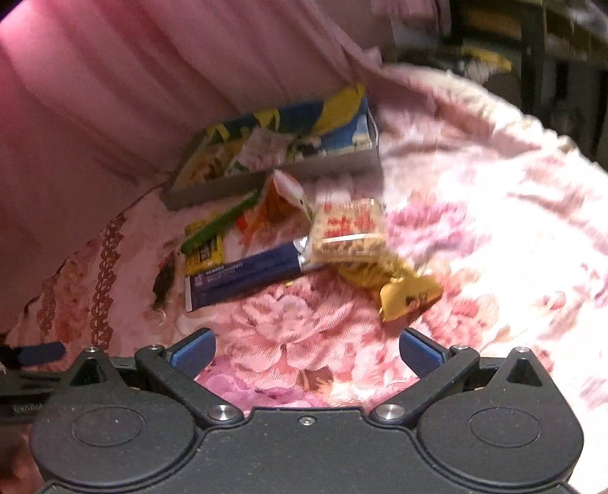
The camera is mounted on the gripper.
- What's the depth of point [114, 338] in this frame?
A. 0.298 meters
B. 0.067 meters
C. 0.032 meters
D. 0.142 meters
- A
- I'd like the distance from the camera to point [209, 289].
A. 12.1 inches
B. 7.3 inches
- A
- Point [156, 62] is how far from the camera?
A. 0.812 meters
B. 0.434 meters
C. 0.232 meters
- B
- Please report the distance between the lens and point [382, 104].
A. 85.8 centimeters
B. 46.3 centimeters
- B
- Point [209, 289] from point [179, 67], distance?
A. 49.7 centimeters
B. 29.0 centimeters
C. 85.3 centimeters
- A
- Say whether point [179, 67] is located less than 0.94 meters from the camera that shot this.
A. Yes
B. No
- A
